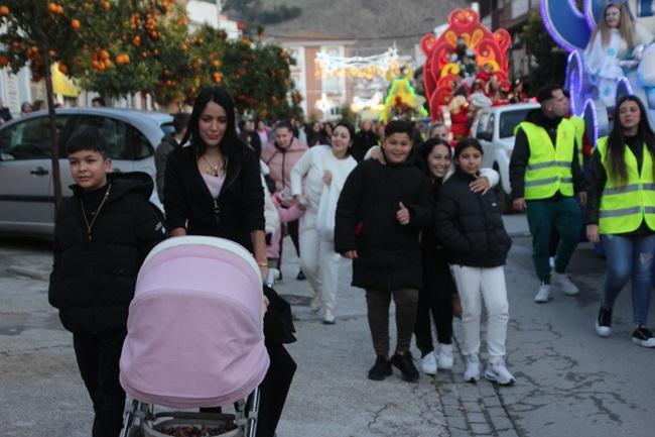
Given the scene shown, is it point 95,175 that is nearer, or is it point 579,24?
point 95,175

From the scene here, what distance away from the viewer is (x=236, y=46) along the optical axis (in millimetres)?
32125

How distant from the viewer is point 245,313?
11.5 ft

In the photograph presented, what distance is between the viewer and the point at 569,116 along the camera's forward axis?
32.0 ft

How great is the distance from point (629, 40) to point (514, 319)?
2971 mm

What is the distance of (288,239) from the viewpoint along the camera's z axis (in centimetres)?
1444

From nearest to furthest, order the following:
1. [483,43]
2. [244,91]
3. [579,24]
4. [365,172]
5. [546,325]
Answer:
[365,172], [546,325], [579,24], [483,43], [244,91]

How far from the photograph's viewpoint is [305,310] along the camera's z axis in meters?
8.84

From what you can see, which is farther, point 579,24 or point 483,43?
point 483,43

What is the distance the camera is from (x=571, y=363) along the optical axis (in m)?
6.77

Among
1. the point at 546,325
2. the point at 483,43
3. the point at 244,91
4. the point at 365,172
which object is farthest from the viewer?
the point at 244,91

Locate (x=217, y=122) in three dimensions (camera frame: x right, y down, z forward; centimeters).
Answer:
(-55, -47, 459)

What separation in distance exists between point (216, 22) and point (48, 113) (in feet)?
167

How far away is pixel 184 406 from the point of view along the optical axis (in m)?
3.40

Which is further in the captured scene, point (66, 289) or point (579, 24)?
point (579, 24)

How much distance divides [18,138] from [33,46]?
5.58ft

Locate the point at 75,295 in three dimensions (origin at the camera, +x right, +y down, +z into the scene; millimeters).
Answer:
(-1150, 349, 4234)

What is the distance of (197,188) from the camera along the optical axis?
4.62 m

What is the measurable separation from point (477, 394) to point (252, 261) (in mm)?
2893

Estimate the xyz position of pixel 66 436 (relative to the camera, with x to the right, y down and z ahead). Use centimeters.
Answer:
(-142, 118, 506)

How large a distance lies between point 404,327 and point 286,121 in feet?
14.3

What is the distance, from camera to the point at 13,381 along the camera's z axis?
596cm

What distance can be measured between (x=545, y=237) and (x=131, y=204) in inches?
203
